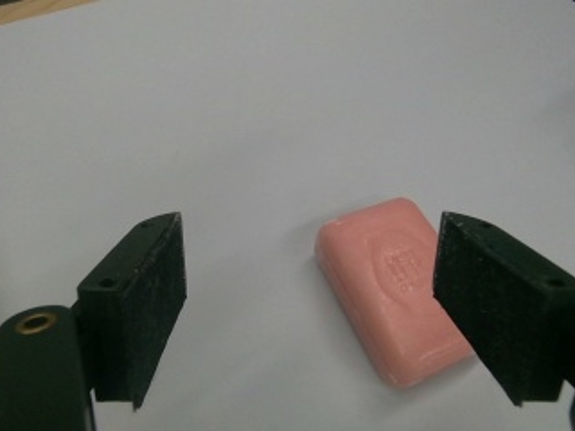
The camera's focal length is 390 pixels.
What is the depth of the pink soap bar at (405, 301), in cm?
16.5
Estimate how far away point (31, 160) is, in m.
0.227
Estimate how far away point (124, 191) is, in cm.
21.9
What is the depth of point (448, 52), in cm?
31.3
